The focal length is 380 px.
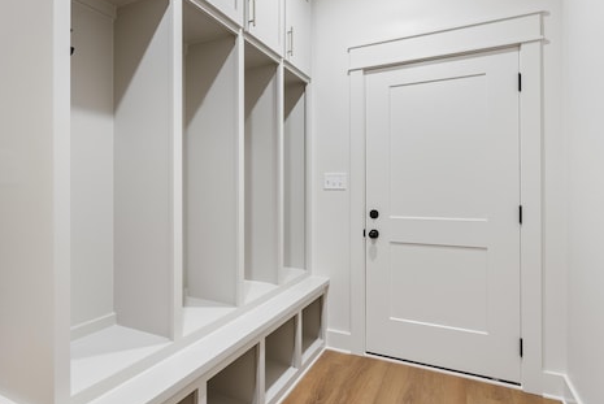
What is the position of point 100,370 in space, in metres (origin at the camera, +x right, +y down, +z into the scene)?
(-0.67, 0.56, 1.20)

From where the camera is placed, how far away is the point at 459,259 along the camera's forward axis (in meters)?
2.54

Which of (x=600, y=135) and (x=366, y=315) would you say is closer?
(x=600, y=135)

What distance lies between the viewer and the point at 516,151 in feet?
7.88

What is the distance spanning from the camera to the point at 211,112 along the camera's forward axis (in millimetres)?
1953

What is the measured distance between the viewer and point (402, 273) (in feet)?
8.76

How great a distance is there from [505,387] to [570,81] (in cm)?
175

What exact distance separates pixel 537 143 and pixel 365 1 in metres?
1.43

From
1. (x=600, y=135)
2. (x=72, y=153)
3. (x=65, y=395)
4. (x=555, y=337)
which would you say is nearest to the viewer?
(x=65, y=395)

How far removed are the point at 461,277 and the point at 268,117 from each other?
158 centimetres

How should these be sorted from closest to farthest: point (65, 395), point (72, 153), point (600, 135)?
point (65, 395)
point (72, 153)
point (600, 135)

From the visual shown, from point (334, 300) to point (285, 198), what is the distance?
2.71 feet

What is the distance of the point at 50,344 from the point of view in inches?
39.6

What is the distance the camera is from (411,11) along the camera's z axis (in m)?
2.57

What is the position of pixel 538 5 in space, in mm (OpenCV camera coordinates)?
(1343, -1135, 2334)

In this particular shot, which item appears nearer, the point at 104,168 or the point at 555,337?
the point at 104,168

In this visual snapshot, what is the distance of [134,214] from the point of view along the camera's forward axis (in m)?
1.54

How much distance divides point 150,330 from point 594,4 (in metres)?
2.36

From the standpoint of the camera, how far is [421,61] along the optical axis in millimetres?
2560

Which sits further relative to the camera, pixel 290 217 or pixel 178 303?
pixel 290 217

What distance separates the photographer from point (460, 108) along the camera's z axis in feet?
8.20

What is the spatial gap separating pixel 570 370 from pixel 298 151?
2.00 metres

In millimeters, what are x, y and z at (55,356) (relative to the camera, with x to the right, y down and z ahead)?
(-688, 430, 1000)
